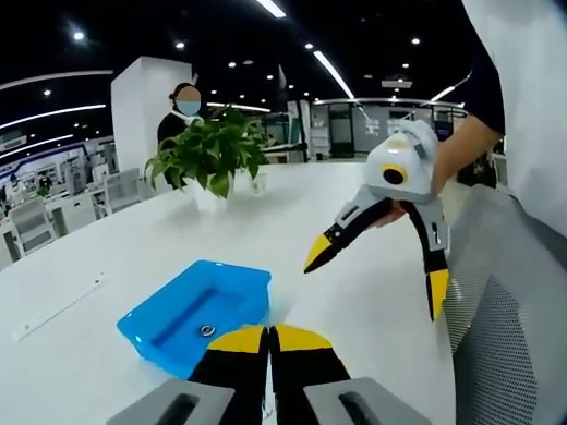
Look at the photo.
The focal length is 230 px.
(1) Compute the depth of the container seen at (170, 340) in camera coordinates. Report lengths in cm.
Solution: That's 22.6 cm.
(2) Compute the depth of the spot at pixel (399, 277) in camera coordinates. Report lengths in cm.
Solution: That's 32.6 cm.
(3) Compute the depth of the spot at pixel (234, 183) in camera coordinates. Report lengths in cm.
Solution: That's 119.8 cm.
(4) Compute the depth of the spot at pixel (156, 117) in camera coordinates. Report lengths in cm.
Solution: That's 278.6 cm.
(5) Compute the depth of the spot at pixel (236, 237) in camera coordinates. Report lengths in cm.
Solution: That's 53.2 cm.
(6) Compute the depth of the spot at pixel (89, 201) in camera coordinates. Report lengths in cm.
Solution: That's 187.2 cm.
